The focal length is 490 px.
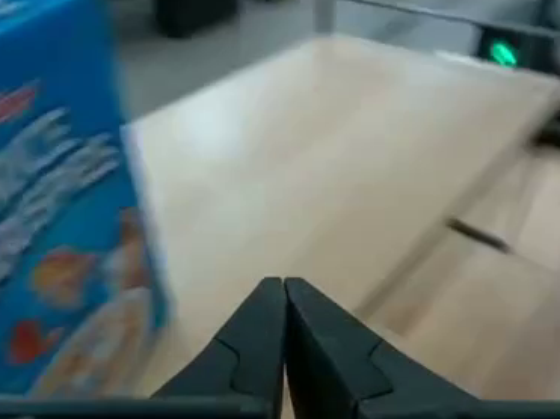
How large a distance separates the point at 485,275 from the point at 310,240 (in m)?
0.248

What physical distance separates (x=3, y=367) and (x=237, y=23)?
3.459 metres

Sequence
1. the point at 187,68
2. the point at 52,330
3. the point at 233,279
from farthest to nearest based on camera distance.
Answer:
the point at 187,68 > the point at 233,279 > the point at 52,330

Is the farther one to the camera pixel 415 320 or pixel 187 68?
pixel 187 68

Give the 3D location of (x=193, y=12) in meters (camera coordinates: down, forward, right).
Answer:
(-1.288, 3.176, -0.567)

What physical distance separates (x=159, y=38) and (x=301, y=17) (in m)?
0.985

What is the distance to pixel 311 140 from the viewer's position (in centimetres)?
29.9

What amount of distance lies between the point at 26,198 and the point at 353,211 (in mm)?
160

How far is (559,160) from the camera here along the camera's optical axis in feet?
1.816

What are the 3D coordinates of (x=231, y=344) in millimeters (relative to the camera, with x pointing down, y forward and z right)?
(20, 72, -7)

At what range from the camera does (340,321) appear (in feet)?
0.271

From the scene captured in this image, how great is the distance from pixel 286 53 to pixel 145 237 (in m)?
0.287

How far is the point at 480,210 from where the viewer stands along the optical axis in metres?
0.484

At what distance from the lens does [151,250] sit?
16.9 centimetres

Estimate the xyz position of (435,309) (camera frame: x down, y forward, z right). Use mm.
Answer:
(78, 386, 119)

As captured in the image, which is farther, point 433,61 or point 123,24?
point 123,24

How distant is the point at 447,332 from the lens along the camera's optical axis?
36.9cm

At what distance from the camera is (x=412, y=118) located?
1.051ft

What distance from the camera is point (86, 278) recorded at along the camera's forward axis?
0.142 metres

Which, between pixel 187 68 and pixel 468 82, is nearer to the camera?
pixel 468 82

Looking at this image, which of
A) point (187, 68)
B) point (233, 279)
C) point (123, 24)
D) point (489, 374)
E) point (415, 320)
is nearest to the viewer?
point (233, 279)

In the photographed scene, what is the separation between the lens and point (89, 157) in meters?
0.130

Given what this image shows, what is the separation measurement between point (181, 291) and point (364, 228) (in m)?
0.091
